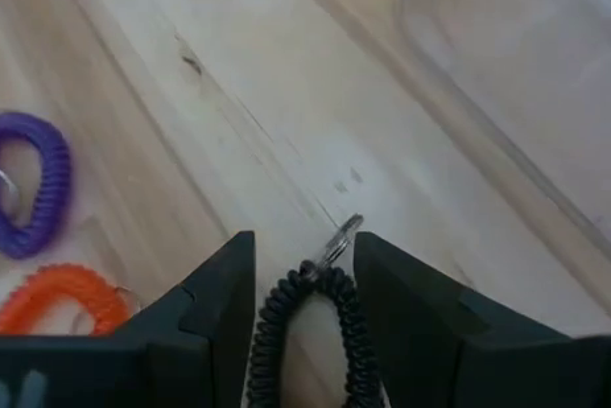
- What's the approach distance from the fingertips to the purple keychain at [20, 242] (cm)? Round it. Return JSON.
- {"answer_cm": 3}
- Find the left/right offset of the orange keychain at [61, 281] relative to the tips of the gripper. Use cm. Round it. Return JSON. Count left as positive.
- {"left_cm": 8}
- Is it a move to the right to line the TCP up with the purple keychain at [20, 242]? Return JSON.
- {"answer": false}
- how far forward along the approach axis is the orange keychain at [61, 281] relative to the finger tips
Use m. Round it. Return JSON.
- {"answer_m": 0.02}
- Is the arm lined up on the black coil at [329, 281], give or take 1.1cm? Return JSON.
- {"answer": false}
